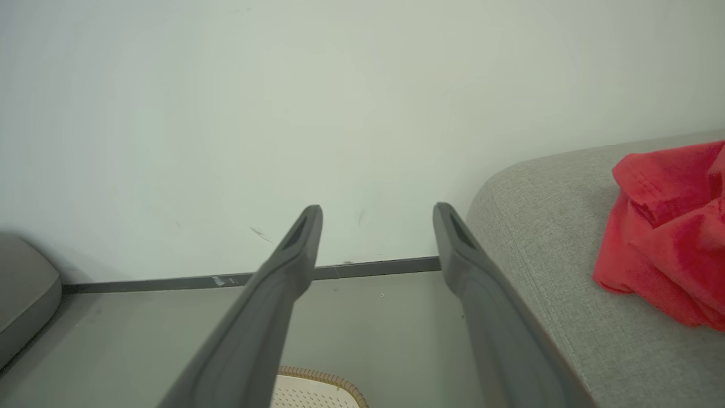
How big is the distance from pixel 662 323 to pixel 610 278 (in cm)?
3.6

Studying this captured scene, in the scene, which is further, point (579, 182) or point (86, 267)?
point (86, 267)

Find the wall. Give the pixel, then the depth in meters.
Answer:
(340, 114), 0.472 meters

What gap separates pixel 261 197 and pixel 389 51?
1.251 ft

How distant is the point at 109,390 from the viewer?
1.942 feet

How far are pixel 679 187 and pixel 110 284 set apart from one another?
127.0cm

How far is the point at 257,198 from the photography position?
600 mm

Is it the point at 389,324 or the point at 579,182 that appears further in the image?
the point at 389,324

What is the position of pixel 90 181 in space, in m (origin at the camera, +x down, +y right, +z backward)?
(-0.050, -0.635, -0.626)

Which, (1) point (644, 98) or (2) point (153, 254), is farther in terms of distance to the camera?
(2) point (153, 254)

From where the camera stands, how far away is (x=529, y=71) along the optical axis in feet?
1.32

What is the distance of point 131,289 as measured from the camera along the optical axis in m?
0.86

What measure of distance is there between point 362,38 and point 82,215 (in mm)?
831

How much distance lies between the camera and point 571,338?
188 mm

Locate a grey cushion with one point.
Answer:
(22,289)

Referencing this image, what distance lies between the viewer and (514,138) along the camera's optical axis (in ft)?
1.52

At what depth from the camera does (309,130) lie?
1.627ft

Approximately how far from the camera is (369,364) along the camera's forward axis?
1.740 feet

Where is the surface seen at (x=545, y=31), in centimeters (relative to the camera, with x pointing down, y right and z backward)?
(-23.2, 24.7, -36.9)
